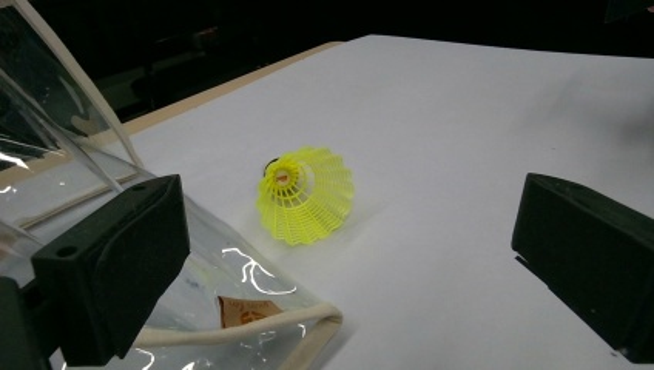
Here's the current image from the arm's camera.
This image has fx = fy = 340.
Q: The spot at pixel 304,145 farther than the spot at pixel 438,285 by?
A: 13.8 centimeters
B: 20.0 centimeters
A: A
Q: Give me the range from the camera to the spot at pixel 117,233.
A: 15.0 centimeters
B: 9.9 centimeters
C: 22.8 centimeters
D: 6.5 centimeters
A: D
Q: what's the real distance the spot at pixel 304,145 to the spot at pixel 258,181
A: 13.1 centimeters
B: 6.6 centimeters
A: B
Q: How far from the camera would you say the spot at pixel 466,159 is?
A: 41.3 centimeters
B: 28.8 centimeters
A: B
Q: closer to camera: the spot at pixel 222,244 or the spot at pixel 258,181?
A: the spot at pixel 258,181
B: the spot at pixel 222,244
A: B
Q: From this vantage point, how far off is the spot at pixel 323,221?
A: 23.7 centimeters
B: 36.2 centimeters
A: A
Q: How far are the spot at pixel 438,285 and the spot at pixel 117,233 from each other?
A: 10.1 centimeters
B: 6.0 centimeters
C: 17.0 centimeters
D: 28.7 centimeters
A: C
